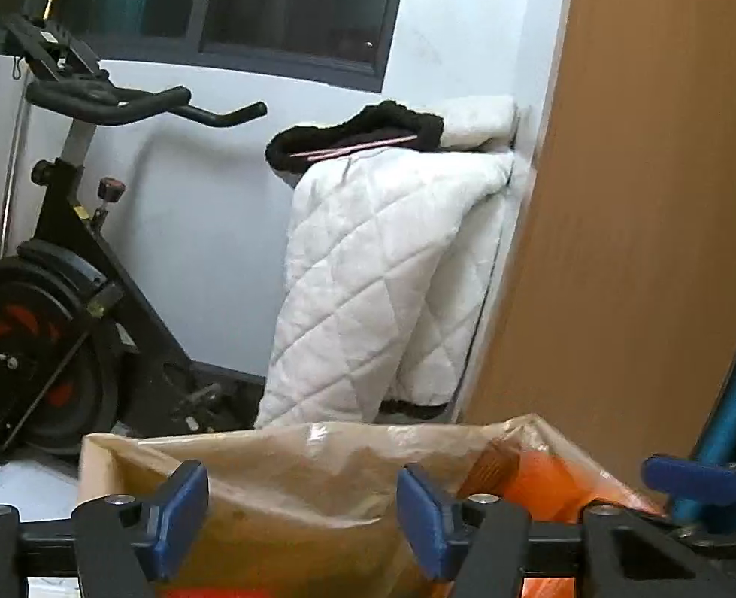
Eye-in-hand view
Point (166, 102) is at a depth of 772 mm.
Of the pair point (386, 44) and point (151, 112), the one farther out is point (386, 44).
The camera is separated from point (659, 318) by 611 mm.
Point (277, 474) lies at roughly 308 mm from the camera.
